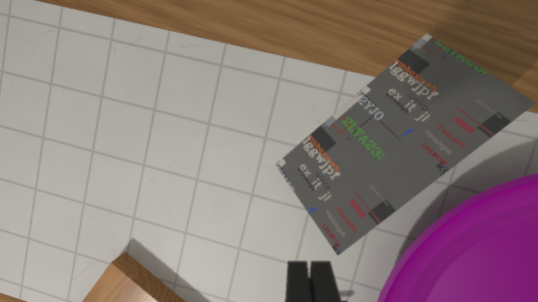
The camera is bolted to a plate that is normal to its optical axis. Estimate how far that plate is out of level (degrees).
11°
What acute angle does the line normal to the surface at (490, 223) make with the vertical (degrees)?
21°
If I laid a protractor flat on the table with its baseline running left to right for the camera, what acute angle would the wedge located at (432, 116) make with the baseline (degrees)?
42°
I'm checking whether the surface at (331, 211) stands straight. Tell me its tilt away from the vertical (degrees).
59°
